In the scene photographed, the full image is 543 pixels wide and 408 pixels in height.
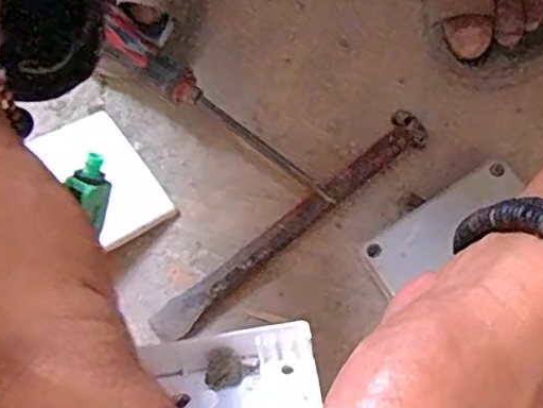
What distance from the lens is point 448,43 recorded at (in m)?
0.42

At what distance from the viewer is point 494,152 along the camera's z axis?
0.42 metres

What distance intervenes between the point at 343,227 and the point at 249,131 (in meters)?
0.09

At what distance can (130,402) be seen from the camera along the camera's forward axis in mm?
122

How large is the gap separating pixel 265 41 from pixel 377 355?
337 mm

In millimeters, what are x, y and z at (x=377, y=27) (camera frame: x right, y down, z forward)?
(73, -122, 444)

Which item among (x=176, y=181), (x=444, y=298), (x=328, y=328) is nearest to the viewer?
(x=444, y=298)

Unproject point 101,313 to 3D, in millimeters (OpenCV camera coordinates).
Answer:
(-32, 21, 125)

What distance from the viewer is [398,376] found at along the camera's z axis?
14.2 centimetres

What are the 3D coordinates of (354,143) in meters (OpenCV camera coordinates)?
(0.053, -0.038, 0.412)

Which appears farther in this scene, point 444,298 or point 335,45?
point 335,45

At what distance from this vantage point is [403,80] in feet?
1.39

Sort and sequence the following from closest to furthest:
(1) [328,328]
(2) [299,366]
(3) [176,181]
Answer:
(2) [299,366] → (1) [328,328] → (3) [176,181]

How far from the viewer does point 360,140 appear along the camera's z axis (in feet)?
1.35

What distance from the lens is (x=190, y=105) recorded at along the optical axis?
433mm

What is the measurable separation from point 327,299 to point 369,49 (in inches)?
6.82

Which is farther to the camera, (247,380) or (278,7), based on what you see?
(278,7)

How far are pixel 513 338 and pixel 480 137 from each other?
28.7 centimetres

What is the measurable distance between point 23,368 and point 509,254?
0.12 meters

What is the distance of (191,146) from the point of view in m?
0.43

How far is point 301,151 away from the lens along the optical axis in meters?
0.42

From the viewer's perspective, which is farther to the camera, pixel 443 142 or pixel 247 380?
pixel 443 142

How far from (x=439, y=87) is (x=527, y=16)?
0.242ft
